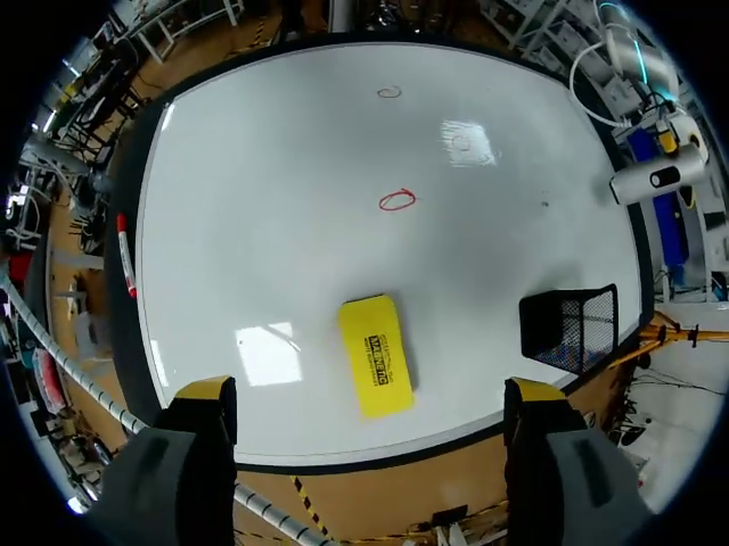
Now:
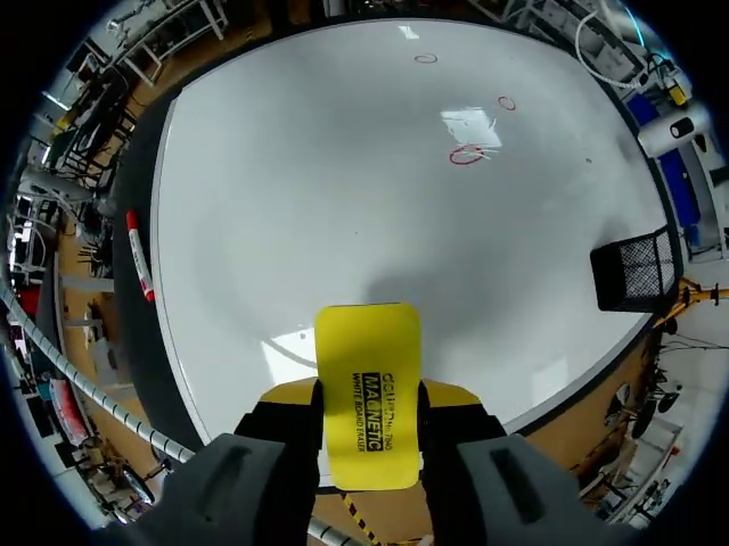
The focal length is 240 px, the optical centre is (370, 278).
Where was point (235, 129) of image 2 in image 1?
[207, 156]
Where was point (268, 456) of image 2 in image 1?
on the gripper
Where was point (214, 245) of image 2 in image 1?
[183, 261]
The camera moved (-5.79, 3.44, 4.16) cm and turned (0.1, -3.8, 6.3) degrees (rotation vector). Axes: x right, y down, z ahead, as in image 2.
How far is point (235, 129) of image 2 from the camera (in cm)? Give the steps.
Match in image 1: (207, 156)
Lens distortion: too large to triangulate
Estimated depth ≈ 19.9 cm
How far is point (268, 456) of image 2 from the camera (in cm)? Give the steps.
Match in image 1: it moves with the camera, so can't triangulate
Estimated depth ≈ 5.2 cm
